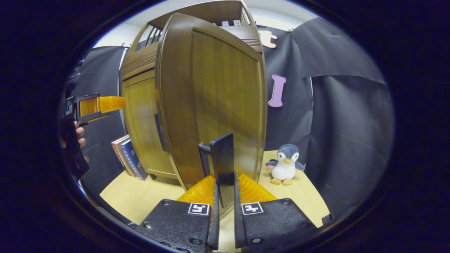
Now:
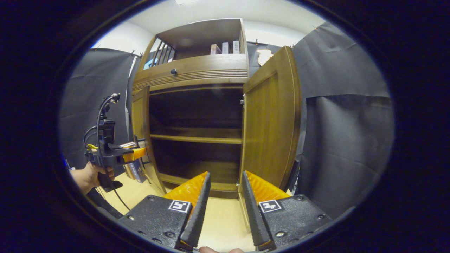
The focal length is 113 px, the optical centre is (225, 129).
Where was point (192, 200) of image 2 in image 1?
on the gripper
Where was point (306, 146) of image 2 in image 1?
[314, 126]
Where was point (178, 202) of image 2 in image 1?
on the gripper
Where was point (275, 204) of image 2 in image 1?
on the gripper
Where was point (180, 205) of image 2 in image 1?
on the gripper
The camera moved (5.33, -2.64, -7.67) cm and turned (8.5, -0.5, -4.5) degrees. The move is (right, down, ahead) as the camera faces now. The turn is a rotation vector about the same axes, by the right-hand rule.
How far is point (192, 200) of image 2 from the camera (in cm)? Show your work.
Same point in image 1: it moves with the camera, so can't triangulate
Estimated depth: about 7.7 cm
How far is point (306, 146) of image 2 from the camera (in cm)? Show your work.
Same point in image 1: (314, 126)
Lens distortion: too large to triangulate
Estimated depth: about 86.7 cm
